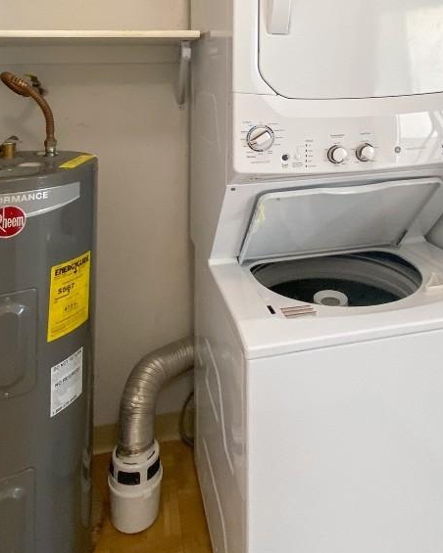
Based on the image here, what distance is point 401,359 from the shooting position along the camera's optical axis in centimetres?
108

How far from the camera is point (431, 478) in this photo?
3.80 feet

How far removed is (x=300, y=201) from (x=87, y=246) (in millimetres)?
505

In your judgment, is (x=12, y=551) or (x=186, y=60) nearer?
(x=12, y=551)

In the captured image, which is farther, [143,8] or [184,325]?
[184,325]

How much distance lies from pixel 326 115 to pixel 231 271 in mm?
446

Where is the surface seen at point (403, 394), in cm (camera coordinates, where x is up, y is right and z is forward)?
(-24, 37, 109)

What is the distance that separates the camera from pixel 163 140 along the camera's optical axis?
1.69 meters

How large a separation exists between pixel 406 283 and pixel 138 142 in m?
0.91

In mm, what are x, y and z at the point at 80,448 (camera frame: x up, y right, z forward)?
(-429, -350, 1356)

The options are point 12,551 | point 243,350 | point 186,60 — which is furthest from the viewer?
point 186,60

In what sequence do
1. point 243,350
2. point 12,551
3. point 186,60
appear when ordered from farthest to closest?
point 186,60 > point 12,551 > point 243,350

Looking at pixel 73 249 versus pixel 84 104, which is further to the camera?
pixel 84 104

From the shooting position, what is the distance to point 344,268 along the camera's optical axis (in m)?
1.52

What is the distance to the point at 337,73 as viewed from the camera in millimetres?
1077

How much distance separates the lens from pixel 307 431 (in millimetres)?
1052

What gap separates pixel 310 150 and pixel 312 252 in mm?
429

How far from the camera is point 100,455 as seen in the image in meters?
1.92

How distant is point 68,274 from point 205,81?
0.60m

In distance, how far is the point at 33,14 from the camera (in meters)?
1.52

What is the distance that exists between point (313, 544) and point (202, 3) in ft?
4.27

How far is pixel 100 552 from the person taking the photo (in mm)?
1566

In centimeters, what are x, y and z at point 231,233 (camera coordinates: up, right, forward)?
(11, 3, 130)
